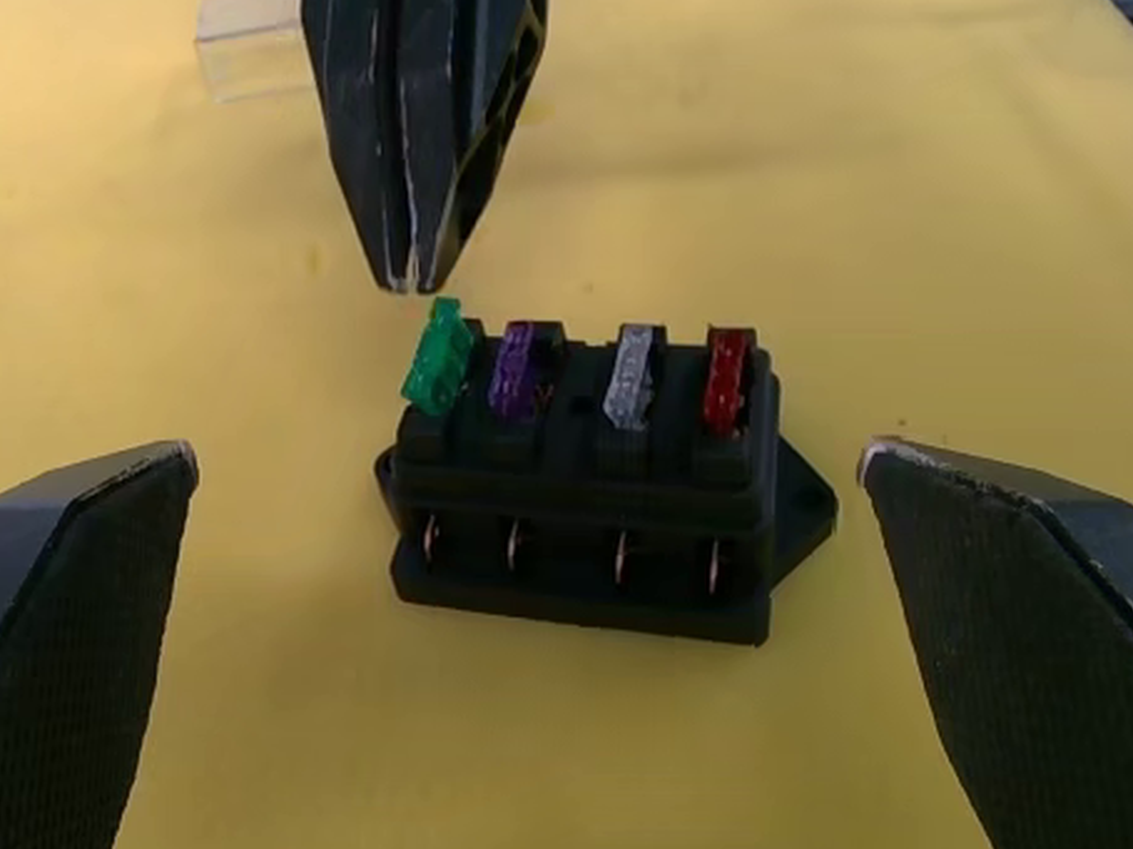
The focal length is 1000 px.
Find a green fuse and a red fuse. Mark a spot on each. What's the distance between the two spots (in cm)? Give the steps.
Green fuse: pixel (432, 384), depth ≈ 16.0 cm
Red fuse: pixel (730, 347), depth ≈ 15.2 cm
Gap in the image plane ≈ 4.6 cm
Depth gap = 16.0 - 15.2 = 0.8 cm
Distance = sqrt(gap in the image plane^2 + depth gap^2) = sqrt(4.6^2 + 0.8^2) = 4.7 cm
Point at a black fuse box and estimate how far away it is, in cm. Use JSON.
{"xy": [666, 524], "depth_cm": 14.9}
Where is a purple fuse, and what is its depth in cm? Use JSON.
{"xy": [511, 397], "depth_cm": 15.5}
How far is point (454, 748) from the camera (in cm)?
15.3
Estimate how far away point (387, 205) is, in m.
0.14
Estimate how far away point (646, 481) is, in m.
0.15
